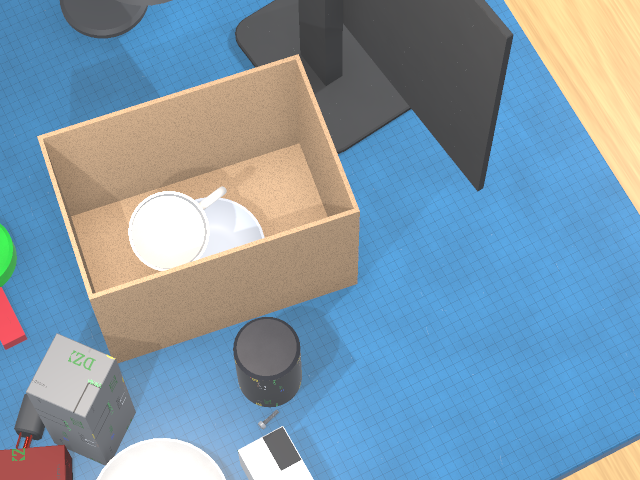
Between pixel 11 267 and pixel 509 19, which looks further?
pixel 509 19

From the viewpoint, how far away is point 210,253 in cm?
205.8

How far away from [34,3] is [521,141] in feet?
2.092

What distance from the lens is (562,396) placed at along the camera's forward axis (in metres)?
1.996

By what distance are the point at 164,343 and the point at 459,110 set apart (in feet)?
1.472

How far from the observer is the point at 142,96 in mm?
2145

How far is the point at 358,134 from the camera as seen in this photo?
83.14 inches

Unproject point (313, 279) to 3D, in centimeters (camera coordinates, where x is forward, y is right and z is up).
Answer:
(198.5, -0.7, -4.5)

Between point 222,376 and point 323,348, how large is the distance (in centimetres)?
12.2

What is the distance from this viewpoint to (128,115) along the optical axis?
1.899m

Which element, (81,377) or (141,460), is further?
(141,460)

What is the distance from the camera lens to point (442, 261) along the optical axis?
6.756 feet

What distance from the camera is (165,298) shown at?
1881mm

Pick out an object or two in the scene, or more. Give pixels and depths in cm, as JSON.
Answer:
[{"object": "charger", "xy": [28, 423], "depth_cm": 195.4}, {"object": "mug", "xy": [170, 229], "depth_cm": 202.3}]

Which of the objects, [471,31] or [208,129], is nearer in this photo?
[471,31]

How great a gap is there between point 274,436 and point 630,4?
4.233 feet

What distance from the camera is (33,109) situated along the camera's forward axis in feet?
7.018

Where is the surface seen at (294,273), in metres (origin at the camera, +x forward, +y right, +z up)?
(1.947, -0.029, -0.038)
